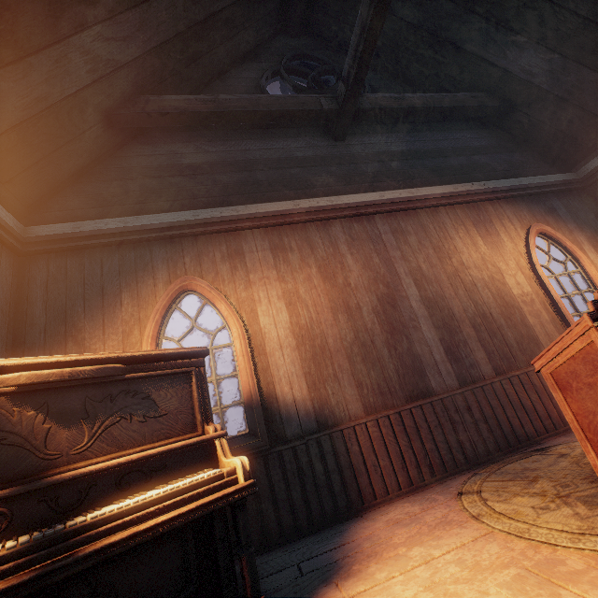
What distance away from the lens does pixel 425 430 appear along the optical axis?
3629mm

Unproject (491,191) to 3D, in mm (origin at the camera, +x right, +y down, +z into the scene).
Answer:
(3554, -1988, 5508)

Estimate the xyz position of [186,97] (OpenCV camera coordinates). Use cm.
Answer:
(-172, -307, 456)

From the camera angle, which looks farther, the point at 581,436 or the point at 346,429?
the point at 346,429

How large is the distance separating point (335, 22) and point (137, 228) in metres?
6.22

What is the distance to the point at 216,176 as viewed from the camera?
477cm

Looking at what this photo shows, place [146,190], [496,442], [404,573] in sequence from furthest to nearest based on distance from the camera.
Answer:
[146,190] > [496,442] > [404,573]

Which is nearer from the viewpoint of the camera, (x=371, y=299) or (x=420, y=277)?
(x=371, y=299)

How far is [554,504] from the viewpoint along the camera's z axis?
220cm

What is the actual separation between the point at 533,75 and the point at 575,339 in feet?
19.8

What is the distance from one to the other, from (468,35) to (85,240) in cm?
740

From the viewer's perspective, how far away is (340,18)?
6273 mm

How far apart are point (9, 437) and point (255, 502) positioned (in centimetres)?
223

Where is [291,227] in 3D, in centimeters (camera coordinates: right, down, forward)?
(-12, -109, 456)

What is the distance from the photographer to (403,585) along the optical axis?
1811 mm

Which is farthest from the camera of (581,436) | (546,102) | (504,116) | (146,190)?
(504,116)

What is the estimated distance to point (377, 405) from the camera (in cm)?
369

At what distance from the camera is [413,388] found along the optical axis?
386cm

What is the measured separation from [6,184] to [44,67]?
1.40 metres

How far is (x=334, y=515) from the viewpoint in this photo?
3.13 meters

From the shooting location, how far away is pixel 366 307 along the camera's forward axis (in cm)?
421

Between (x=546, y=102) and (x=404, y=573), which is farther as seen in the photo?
(x=546, y=102)

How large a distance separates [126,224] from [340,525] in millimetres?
4373
